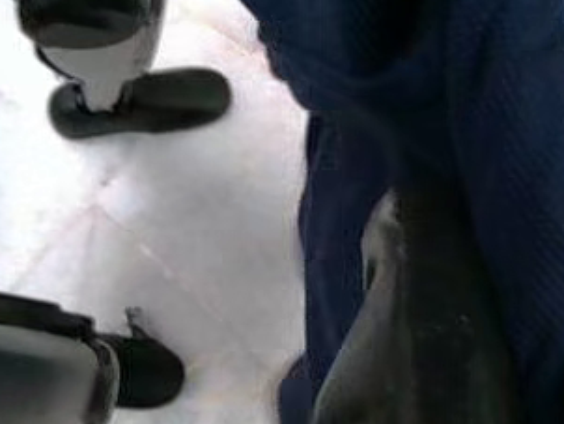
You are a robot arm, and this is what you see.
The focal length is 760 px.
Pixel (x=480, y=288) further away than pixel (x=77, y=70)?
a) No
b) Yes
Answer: a) No
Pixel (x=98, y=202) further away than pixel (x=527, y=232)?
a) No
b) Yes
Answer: b) Yes
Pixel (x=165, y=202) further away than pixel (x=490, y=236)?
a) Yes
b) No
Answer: a) Yes
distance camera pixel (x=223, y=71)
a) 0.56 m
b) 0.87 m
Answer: b) 0.87 m
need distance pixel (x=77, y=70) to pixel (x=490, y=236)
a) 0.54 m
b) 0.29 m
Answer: a) 0.54 m
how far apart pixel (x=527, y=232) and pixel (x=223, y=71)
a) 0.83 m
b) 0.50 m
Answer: a) 0.83 m
